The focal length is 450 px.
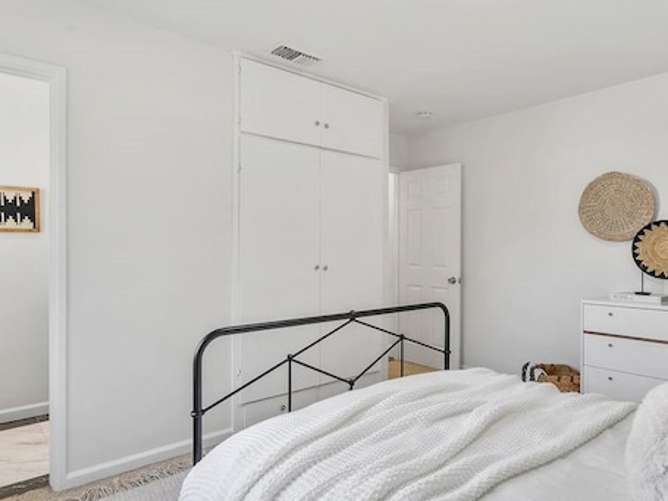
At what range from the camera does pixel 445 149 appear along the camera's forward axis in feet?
14.3

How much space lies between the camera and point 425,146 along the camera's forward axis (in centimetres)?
460

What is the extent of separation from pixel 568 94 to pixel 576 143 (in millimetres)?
380

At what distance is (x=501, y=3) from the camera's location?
2.17 meters

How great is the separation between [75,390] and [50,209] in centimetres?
89

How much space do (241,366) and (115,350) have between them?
2.34ft

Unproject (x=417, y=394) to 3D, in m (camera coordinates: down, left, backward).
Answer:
(0.51, -0.30, -1.60)

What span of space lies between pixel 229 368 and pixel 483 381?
159 centimetres

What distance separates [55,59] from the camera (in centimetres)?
228

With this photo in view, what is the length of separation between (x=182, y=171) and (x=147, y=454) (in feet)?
5.15

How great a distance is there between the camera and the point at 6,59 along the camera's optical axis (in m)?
2.17

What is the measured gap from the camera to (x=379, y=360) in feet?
11.3

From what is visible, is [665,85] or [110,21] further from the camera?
[665,85]

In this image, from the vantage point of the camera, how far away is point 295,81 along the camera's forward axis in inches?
121

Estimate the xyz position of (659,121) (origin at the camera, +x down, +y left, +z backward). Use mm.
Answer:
(-897, -2266, -2974)

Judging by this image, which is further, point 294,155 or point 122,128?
point 294,155

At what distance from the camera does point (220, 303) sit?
2.78m

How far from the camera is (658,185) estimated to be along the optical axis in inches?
118

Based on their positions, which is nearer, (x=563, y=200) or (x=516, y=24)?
(x=516, y=24)

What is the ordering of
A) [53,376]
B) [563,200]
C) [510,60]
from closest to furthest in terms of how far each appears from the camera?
[53,376]
[510,60]
[563,200]

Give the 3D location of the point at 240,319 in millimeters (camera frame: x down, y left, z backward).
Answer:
(425, 571, -2830)

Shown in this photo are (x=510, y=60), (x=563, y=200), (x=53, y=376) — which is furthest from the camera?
(x=563, y=200)

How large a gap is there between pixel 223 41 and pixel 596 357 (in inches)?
121
